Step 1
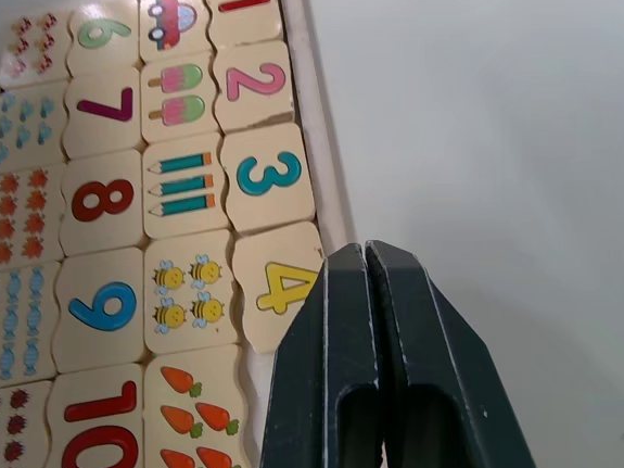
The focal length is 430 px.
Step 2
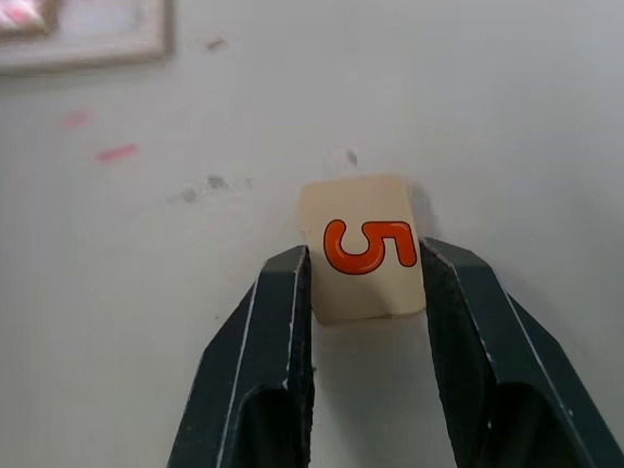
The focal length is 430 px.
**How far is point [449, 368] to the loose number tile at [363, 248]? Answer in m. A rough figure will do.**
roughly 0.03 m

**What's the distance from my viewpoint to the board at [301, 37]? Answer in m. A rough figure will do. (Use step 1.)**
roughly 0.16 m

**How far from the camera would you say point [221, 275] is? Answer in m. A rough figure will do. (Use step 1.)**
roughly 0.13 m

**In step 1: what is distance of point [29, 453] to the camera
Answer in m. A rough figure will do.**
roughly 0.12 m

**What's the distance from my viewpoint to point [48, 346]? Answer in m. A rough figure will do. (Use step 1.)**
roughly 0.13 m

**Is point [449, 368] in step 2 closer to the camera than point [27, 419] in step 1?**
yes

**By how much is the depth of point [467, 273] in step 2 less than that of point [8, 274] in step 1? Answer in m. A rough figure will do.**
0.06 m

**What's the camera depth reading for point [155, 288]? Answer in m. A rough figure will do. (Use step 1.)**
roughly 0.13 m

